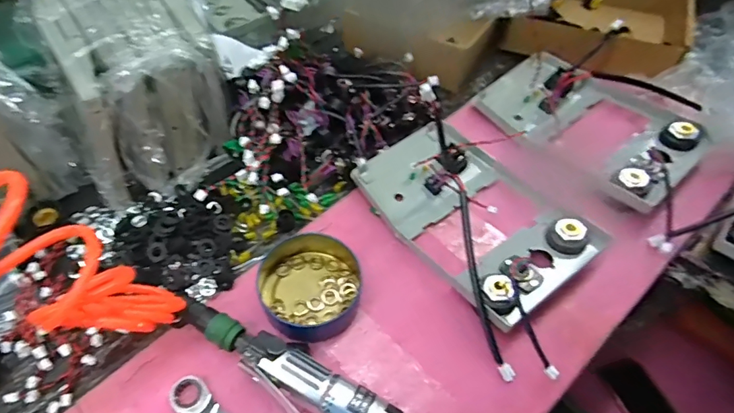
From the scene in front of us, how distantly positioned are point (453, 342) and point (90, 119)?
38.3 centimetres

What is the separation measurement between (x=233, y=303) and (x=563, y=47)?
1.758ft

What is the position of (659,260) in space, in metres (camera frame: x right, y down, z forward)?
(0.295, 0.057, 0.504)

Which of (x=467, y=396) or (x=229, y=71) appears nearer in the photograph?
(x=467, y=396)

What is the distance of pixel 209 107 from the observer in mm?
466

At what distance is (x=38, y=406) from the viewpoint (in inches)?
14.89

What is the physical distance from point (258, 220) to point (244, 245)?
0.034m

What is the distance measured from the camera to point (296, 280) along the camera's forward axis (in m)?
0.459

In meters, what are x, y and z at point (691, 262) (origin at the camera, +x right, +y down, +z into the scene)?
(0.330, 0.059, 0.512)

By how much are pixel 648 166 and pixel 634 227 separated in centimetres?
7.7

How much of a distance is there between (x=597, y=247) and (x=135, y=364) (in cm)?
46.2

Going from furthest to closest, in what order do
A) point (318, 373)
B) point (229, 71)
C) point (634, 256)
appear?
1. point (229, 71)
2. point (634, 256)
3. point (318, 373)

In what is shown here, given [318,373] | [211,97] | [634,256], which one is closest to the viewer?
[318,373]

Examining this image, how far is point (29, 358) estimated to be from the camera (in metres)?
0.395

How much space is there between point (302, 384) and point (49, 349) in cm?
24.5

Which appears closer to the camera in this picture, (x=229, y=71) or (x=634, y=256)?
(x=634, y=256)

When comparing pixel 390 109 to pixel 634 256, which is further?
pixel 390 109

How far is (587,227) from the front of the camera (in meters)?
0.485

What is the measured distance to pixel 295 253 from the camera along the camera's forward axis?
0.471 m

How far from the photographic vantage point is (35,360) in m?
0.389

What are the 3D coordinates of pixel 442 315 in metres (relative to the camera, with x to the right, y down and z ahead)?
(0.069, 0.104, 0.443)

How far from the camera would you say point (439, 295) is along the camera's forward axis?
456 mm

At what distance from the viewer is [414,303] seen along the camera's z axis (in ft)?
1.490
